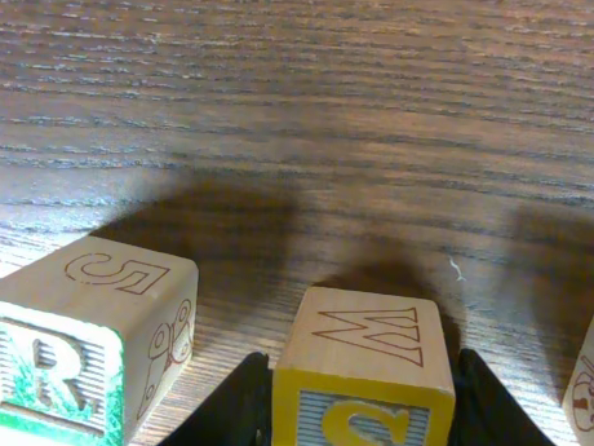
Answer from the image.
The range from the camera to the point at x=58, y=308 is 3.1 in.
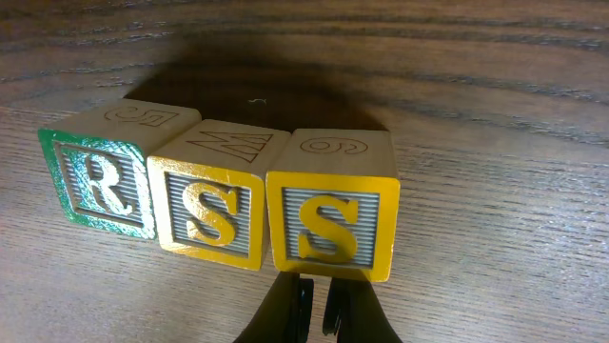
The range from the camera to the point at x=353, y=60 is 3.3 in.
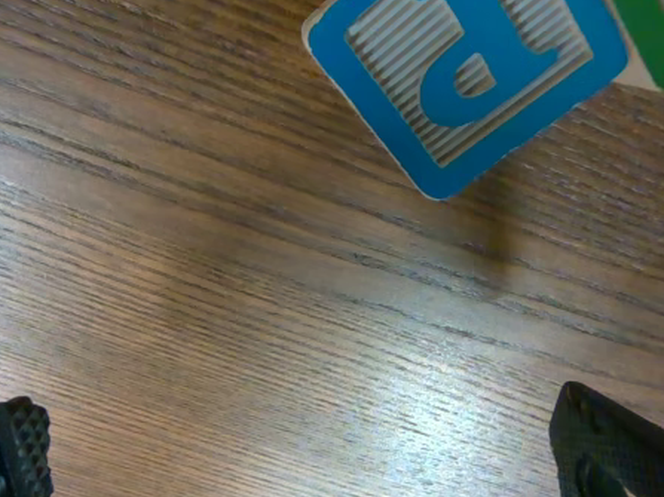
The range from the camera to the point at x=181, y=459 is 5.2 in.
